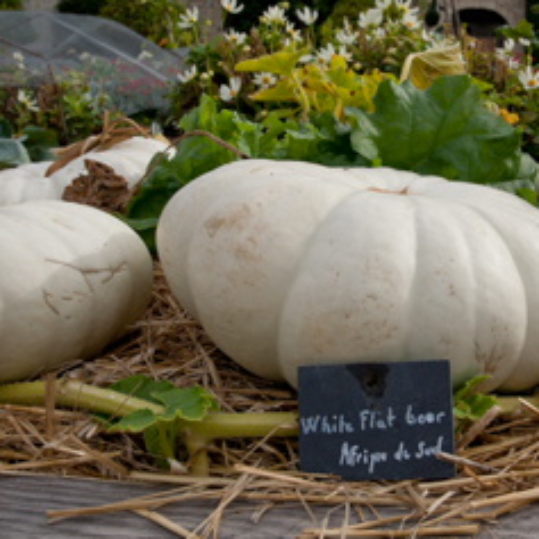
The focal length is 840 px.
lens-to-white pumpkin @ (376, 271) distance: 63 cm.
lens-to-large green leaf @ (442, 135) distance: 89 cm.
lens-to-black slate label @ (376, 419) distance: 61 cm.
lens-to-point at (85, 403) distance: 67 cm.
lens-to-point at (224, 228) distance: 66 cm.
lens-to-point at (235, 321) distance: 66 cm.
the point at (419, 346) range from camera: 65 cm.
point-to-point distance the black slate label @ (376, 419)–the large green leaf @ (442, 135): 37 cm.
